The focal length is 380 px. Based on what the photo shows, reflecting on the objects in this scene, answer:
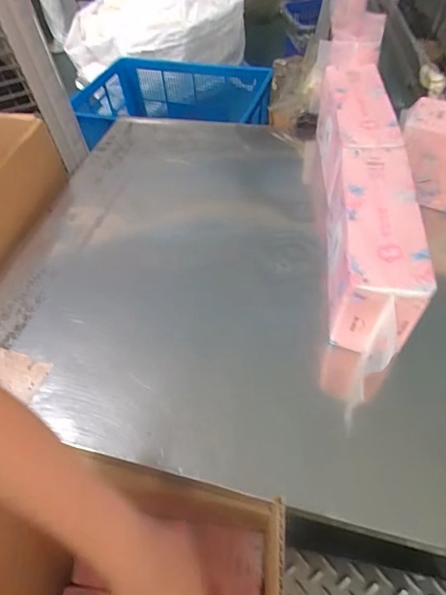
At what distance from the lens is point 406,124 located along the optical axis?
55.0 cm

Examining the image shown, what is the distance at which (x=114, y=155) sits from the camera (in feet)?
2.592

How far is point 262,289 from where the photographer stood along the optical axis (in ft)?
2.324

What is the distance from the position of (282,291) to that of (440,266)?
28.3cm

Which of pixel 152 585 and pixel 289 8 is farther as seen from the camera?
pixel 289 8

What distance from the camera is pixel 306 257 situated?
68.7cm

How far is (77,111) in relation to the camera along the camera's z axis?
4.622ft

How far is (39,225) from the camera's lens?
2.248 feet

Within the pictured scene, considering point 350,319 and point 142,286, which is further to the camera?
point 142,286

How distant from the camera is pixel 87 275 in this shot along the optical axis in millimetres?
664

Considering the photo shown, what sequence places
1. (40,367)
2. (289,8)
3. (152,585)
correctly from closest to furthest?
(152,585)
(40,367)
(289,8)

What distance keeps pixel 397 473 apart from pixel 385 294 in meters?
0.471

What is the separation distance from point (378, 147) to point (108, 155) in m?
0.533

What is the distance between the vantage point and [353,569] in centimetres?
58.5

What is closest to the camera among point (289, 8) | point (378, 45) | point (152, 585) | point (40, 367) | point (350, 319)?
point (152, 585)

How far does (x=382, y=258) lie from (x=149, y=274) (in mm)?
410

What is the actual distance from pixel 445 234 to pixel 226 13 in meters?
1.929

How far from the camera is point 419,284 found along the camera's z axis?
15.31 inches

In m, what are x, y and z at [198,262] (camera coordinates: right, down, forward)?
(-0.044, -0.063, 0.693)

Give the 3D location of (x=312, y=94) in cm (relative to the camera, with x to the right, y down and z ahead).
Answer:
(17.2, -38.8, 73.1)

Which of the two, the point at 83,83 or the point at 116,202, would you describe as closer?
the point at 116,202

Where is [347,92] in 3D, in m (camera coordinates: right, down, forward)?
(0.199, -0.327, 0.608)

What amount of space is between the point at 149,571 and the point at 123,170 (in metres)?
0.646
